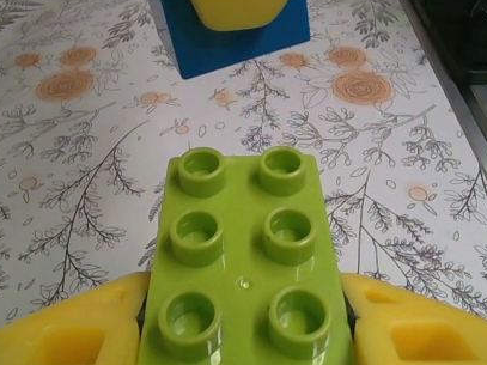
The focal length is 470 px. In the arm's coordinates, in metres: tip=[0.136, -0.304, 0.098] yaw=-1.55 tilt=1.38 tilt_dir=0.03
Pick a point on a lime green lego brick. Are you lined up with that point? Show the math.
Lime green lego brick: pixel (248, 333)
Spot straight below the gripper: (246, 298)
Gap right in the picture ≈ 0.002 m
Gap up in the picture ≈ -0.019 m
Picture right, in the arm's axes = (cos(yaw), sin(yaw)) = (cos(-1.55), sin(-1.55)) = (0.021, -1.000)
Picture up, in the arm's axes = (-sin(yaw), cos(yaw)) = (1.000, 0.021)
Move = gap right × picture right + gap up × picture up = 0.002 × (0.021, -1.000) + (-0.019) × (1.000, 0.021) = (-0.019, -0.002) m
Goal = tip + move = (0.136, -0.304) + (-0.019, -0.002) = (0.117, -0.306) m
Length of the move = √((-0.019)² + (-0.002)²) = 0.019 m
Lined up (within 0.02 m)? 0.019 < 0.02, so yes
